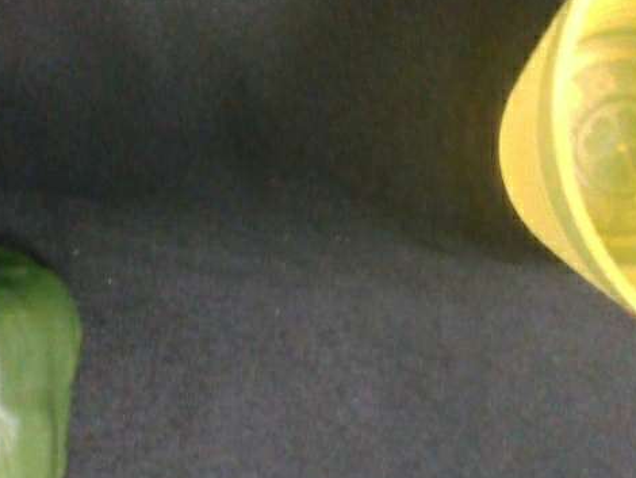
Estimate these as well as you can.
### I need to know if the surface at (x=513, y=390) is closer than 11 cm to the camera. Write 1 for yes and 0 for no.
0

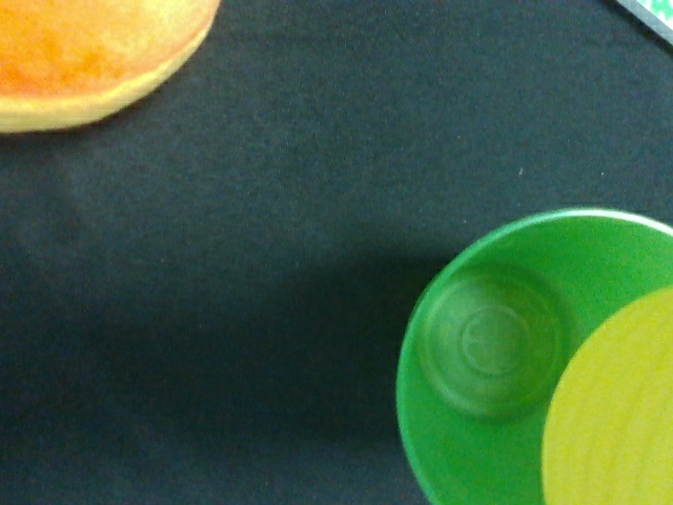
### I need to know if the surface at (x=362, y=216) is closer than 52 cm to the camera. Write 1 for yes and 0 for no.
1

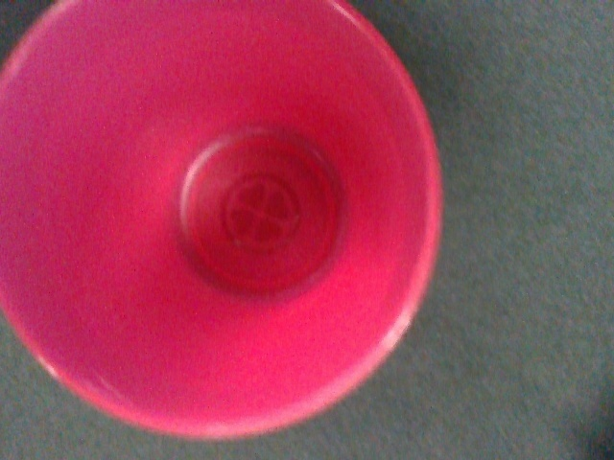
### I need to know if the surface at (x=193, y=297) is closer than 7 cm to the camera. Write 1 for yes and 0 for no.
0

